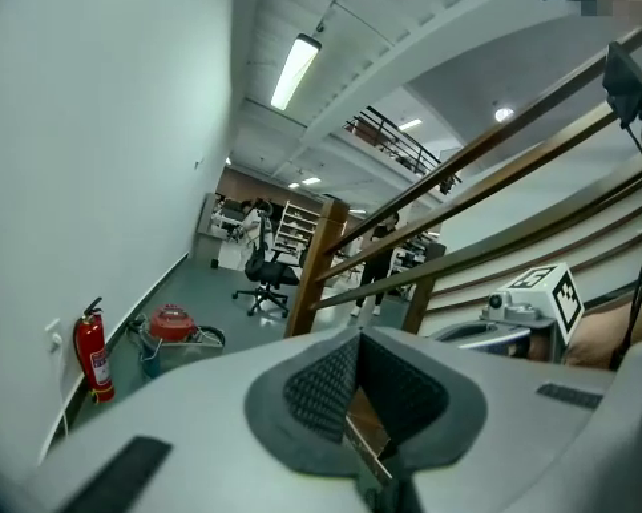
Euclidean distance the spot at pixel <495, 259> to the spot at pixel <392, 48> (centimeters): 221
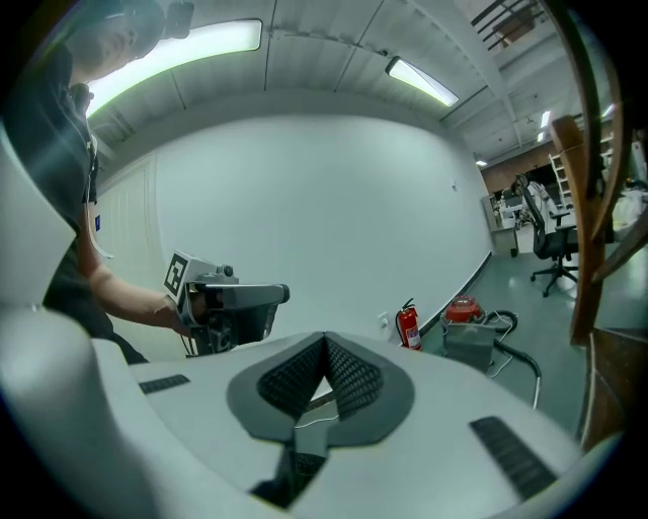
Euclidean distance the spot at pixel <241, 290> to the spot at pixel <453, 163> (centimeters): 293
